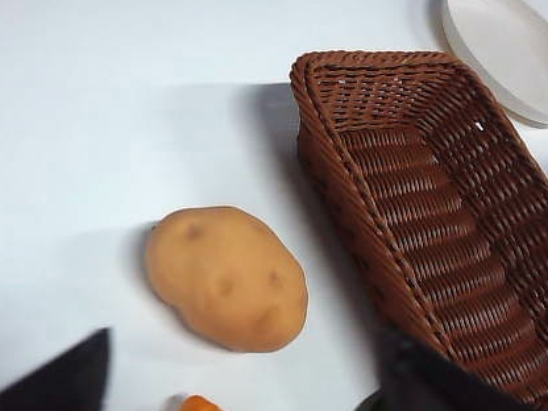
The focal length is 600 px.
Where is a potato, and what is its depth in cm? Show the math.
Pixel: (225, 277)
Opposite edges: (168, 215), (290, 342)
Span in the image = √((290 − 168)² + (342 − 215)²) = 176 px
True span ≈ 9.1 cm
Distance = focal length × true span ÷ span in the image = 600 × 9.1 ÷ 176 = 31.0 cm
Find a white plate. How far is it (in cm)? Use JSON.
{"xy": [513, 48], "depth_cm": 69.3}
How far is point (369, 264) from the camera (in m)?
0.36
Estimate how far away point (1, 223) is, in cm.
32.1
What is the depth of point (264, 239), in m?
0.31
